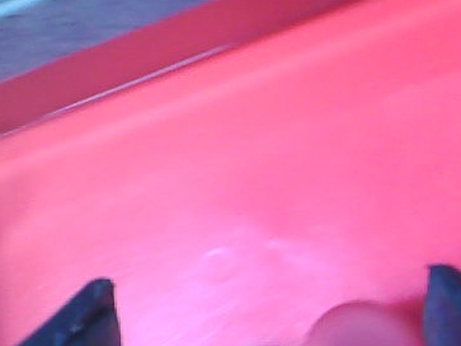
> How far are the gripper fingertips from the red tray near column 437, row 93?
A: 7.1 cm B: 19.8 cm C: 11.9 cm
B
